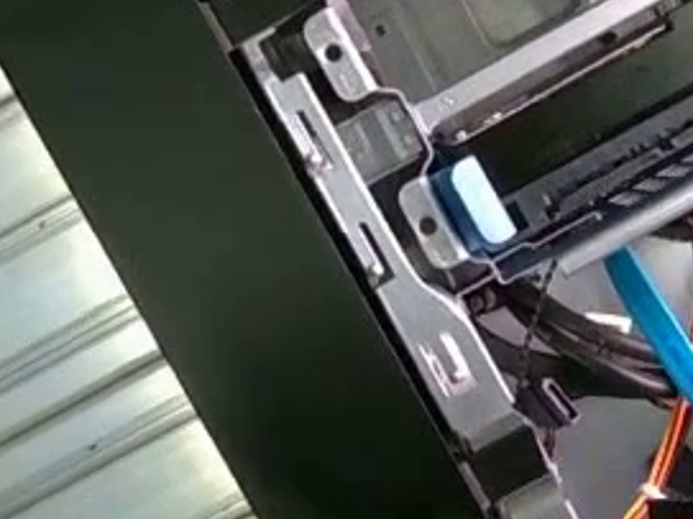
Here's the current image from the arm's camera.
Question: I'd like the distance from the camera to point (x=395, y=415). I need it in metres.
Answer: Approx. 0.174 m.

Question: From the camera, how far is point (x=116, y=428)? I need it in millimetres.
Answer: Approx. 359 mm.

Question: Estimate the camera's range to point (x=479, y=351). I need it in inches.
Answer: Approx. 7.0 in.

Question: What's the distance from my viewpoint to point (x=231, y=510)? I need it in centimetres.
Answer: Approx. 35.8 cm.

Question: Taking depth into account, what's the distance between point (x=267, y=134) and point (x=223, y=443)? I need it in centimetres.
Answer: Approx. 5.4 cm.

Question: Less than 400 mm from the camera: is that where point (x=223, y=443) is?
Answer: Yes.

